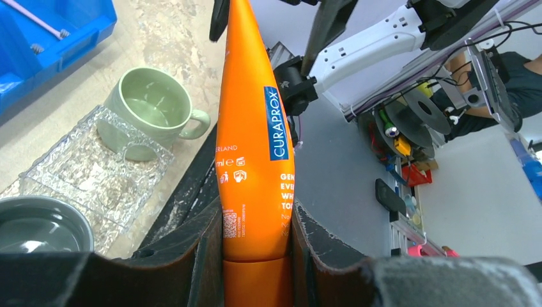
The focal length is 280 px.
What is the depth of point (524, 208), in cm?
209.0
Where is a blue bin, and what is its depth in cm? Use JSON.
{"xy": [85, 17], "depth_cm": 39.0}
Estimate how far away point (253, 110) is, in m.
0.116
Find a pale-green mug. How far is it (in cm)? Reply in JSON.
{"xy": [149, 102], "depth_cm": 39.1}
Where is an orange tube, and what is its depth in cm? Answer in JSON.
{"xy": [254, 151], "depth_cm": 11.3}
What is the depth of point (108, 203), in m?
0.337
